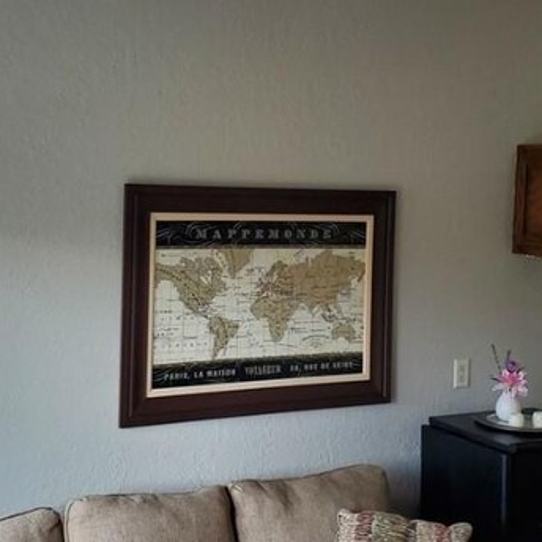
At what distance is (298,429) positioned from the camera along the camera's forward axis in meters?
3.65

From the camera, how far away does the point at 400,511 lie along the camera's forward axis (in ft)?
12.8

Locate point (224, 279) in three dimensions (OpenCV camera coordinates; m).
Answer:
(-0.16, 0.03, 3.44)

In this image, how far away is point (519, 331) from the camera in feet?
13.5

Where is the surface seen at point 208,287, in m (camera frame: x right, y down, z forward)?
(-0.21, 0.06, 3.42)

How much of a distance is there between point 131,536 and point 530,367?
193cm

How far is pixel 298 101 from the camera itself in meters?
3.54

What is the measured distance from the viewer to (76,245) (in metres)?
3.19

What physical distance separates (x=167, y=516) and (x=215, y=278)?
813 mm

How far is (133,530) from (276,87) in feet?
5.13

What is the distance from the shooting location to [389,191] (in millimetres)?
3741

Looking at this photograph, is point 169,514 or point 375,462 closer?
point 169,514

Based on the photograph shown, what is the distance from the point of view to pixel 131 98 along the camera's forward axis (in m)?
3.24

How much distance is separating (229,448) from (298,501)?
0.33m

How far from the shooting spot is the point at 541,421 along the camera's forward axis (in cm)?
370

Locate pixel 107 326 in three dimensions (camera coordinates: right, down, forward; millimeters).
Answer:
(-534, 183, 3260)

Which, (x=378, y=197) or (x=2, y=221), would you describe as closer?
(x=2, y=221)

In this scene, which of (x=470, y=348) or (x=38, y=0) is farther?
(x=470, y=348)

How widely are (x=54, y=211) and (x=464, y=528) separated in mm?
1655

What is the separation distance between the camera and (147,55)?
3.26 meters

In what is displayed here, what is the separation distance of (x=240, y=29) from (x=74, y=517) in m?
1.69
